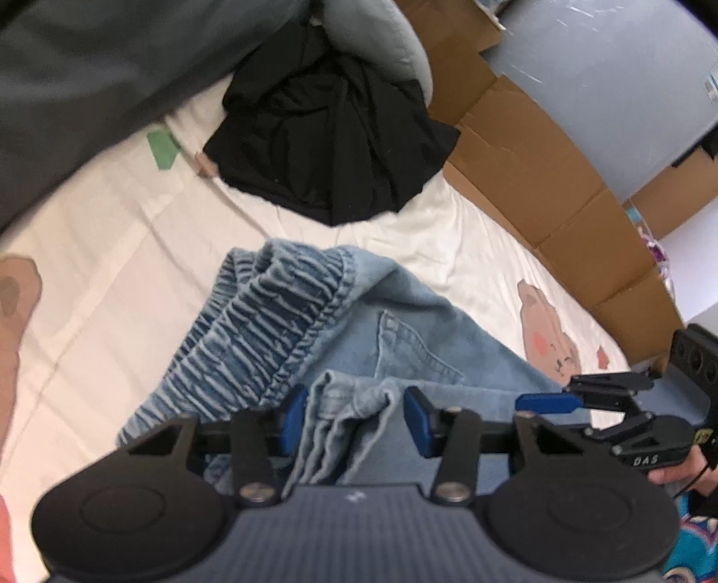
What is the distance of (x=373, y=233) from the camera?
12.18 inches

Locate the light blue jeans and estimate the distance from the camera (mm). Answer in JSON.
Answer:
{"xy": [403, 341], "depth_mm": 216}

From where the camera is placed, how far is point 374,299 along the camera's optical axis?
197 mm

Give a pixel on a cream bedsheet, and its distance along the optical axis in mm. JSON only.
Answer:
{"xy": [111, 251], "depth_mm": 187}

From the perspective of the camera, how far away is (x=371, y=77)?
290 millimetres

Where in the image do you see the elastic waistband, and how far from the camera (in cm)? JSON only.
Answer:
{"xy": [273, 309], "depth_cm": 15.0}

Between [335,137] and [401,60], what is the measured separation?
137mm

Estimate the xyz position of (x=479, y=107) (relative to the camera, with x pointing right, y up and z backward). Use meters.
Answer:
(0.224, 0.377, -0.482)

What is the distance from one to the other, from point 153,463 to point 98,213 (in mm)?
225

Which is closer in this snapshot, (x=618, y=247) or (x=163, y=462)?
(x=163, y=462)

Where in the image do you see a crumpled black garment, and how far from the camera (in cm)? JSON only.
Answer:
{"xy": [333, 148], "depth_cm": 27.9}

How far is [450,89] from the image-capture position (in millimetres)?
478

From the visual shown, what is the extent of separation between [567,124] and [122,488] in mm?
701

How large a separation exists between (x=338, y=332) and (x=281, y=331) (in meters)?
0.03

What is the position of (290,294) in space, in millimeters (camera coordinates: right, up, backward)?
(-29, 10, -149)

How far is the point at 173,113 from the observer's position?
24.3 centimetres

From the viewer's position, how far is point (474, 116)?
19.65 inches

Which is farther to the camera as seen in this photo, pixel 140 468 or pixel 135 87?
pixel 135 87

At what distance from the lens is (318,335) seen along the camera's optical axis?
0.16 meters

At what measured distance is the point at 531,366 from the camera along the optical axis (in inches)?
13.34

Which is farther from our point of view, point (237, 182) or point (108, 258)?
point (237, 182)

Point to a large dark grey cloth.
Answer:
[90,81]
